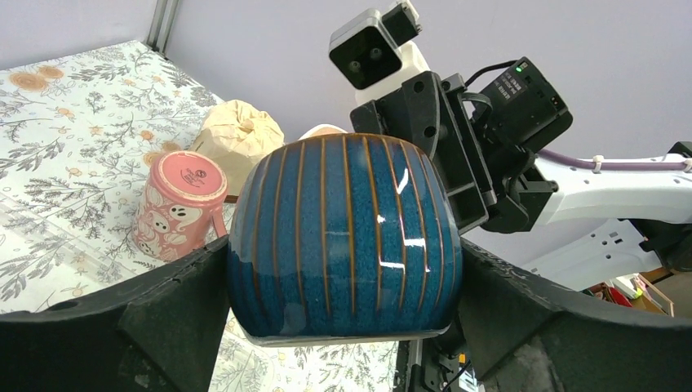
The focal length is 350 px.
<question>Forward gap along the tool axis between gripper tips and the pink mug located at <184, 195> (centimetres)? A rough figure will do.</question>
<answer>16 cm</answer>
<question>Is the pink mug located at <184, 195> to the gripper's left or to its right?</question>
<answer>left</answer>
